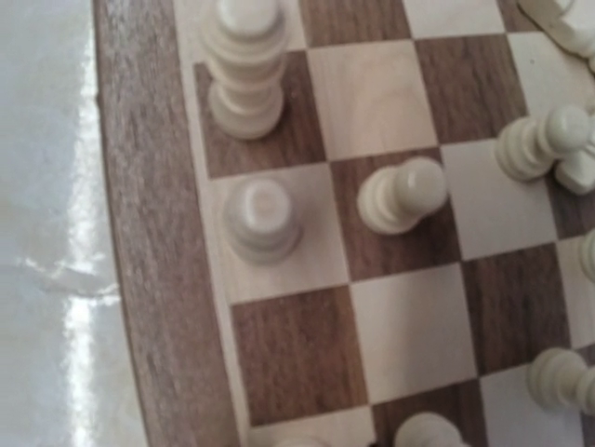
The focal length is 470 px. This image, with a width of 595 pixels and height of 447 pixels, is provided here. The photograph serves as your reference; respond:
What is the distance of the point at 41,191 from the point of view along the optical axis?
0.134m

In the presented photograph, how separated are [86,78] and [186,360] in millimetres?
92

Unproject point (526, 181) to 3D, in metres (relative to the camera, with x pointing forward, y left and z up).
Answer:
(0.121, -0.064, 0.012)

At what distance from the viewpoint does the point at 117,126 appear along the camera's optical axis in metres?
0.114

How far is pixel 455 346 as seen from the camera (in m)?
0.115

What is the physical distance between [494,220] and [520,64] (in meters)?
0.047

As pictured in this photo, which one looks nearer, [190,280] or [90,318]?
[190,280]

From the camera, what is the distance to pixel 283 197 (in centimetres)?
7.4

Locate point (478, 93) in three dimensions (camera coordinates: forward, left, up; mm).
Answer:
(123, -51, 36)

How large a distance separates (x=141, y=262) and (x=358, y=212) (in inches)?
2.13

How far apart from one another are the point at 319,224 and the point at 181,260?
3.4cm

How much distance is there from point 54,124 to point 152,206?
0.053m

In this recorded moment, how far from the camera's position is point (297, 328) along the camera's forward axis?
113 millimetres

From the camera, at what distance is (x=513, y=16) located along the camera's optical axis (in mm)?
126

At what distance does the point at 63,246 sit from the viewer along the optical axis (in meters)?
0.133

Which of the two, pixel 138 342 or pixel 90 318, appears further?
pixel 90 318

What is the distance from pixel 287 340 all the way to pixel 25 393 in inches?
3.33

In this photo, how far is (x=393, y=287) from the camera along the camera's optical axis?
0.379 ft

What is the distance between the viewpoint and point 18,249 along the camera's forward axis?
0.432 feet

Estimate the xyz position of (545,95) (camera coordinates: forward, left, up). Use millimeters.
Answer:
(125, -73, 37)
